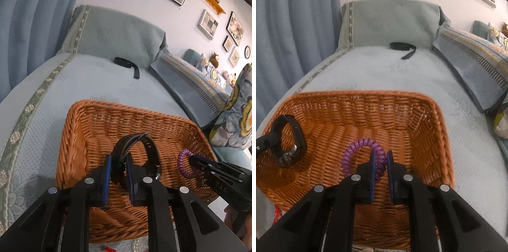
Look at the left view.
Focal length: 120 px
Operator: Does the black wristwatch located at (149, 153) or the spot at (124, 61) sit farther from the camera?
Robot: The spot at (124, 61)
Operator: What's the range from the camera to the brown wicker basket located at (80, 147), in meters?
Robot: Around 0.158 m
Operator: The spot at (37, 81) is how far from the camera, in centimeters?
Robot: Around 30.3 cm
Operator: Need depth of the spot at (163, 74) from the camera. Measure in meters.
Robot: Around 0.783 m
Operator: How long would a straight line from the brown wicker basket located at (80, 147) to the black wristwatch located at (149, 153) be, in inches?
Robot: Around 3.9 in
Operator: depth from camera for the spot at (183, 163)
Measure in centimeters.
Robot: Around 23.6 cm
